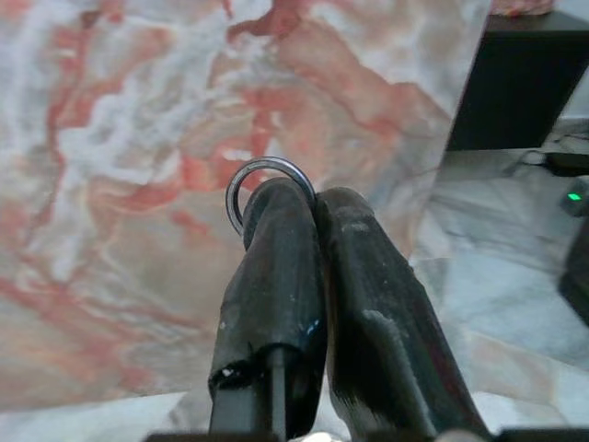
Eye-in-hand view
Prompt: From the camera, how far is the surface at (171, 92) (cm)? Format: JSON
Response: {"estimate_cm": 27.4}

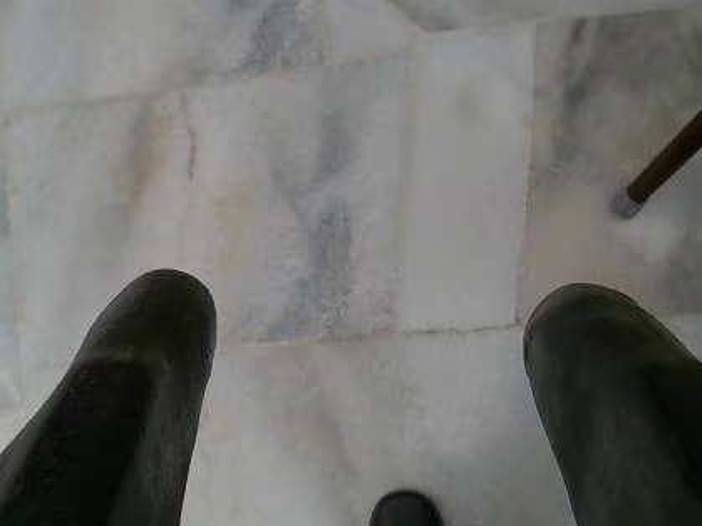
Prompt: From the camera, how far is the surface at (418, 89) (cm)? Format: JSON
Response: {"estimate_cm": 68.7}

